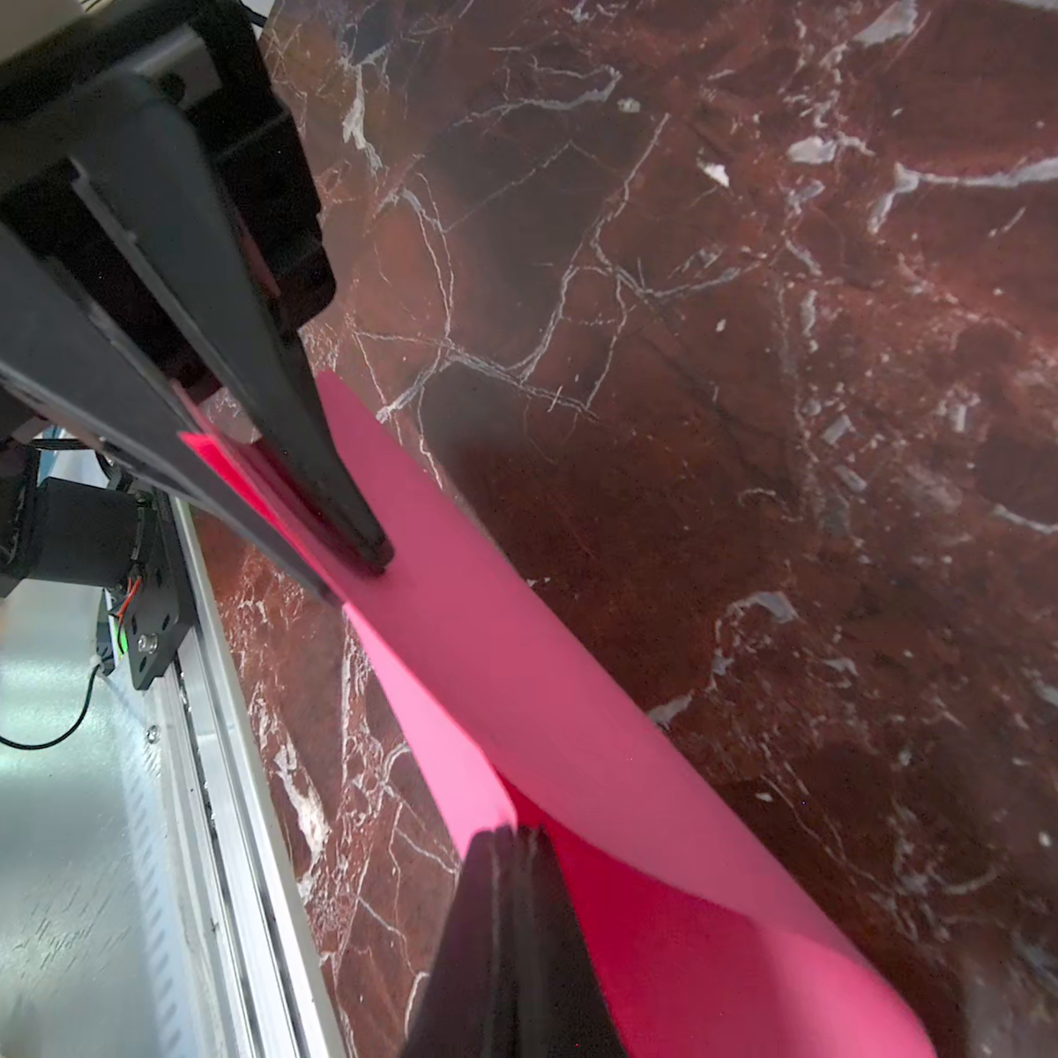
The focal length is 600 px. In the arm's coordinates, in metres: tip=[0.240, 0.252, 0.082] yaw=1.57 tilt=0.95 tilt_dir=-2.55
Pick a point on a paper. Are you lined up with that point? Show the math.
Paper: pixel (540, 703)
Going straight down, the gripper lands at: (690, 804)
Offset right in the image ≈ -0.002 m
Offset up in the image ≈ 0.023 m
Image right, in the arm's axes = (cos(yaw), sin(yaw)) = (cos(1.57), sin(1.57)) = (0.001, 1.000)
Image up, in the arm's axes = (-sin(yaw), cos(yaw)) = (-1.000, 0.001)
Move = offset right × image right + offset up × image up = -0.002 × (0.001, 1.000) + 0.023 × (-1.000, 0.001) = (-0.023, -0.002) m
Goal = tip + move = (0.240, 0.252) + (-0.023, -0.002) = (0.217, 0.250) m
Length of the move = √((-0.023)² + (-0.002)²) = 0.023 m
Lined up (within 0.02 m)? 0.023 ≥ 0.02, so no
